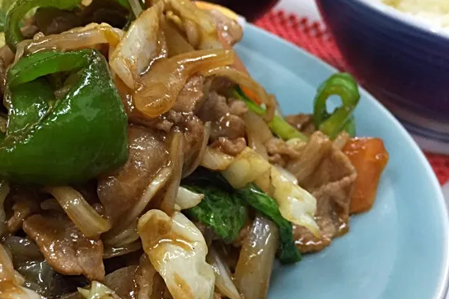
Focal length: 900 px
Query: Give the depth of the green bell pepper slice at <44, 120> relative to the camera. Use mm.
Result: Somewhere near 228 millimetres.
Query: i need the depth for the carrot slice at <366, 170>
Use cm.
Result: Somewhere near 30.6 centimetres.
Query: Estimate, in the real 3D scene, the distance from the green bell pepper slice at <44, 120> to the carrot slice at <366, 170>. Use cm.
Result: About 13.0 centimetres, straight-line.
